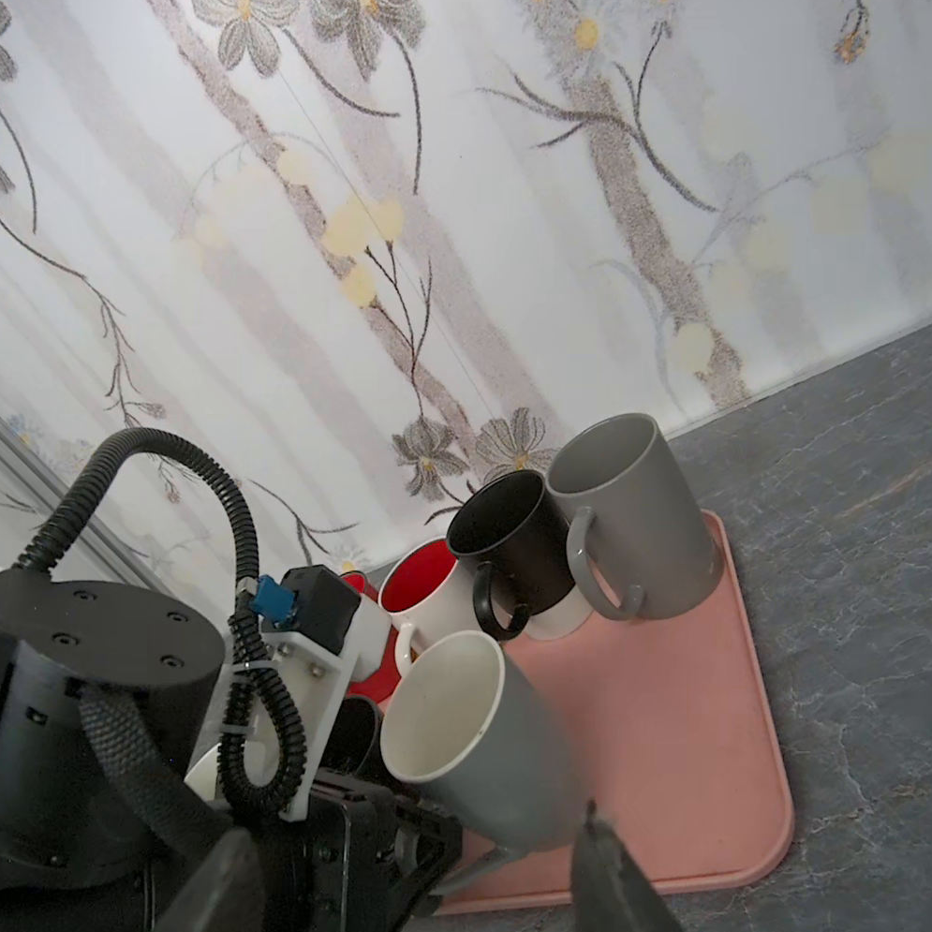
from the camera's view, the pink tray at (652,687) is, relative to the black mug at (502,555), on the right.
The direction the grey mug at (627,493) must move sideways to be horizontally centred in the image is left.
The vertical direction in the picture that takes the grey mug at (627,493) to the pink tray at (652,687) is down.
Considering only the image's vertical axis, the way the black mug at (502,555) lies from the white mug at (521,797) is up.
